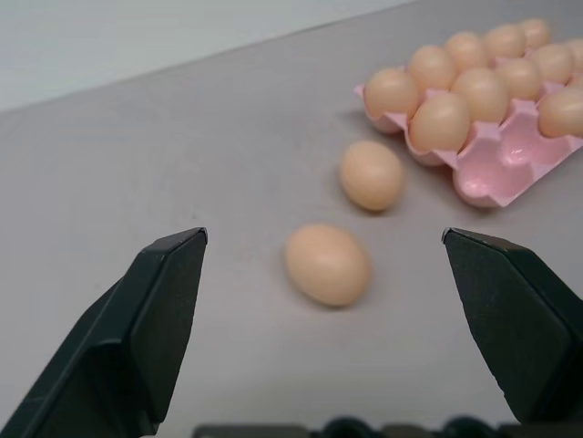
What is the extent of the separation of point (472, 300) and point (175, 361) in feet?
0.237

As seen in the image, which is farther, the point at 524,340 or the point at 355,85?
the point at 355,85

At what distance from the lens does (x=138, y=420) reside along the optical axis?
0.214 ft

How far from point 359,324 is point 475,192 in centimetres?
13.5

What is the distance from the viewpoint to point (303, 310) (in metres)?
0.191

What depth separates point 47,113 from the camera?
271mm

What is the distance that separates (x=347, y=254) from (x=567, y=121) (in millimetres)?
196

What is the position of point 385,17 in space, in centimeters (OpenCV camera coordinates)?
(11.0, -23.9, 41.6)

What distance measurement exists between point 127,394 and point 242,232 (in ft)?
0.518

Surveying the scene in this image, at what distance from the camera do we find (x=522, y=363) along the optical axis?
0.230 feet

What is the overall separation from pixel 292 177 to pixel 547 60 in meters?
0.232

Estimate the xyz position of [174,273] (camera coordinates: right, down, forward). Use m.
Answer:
(-0.025, 0.011, 0.076)

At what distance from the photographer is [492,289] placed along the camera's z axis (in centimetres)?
8.1

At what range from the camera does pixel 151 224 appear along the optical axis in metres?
0.217

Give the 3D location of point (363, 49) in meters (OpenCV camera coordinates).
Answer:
(0.073, -0.176, 0.367)

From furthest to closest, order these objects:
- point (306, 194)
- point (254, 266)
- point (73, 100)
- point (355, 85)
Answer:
point (355, 85) > point (73, 100) > point (306, 194) > point (254, 266)

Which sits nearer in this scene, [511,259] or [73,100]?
[511,259]

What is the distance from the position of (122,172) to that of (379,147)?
17.1cm

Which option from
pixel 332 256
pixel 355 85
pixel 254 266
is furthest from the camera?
pixel 355 85

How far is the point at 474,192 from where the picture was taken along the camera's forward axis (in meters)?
0.250

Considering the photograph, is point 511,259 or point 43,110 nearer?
point 511,259

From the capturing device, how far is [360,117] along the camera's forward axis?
297 millimetres

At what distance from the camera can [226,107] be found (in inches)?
11.49
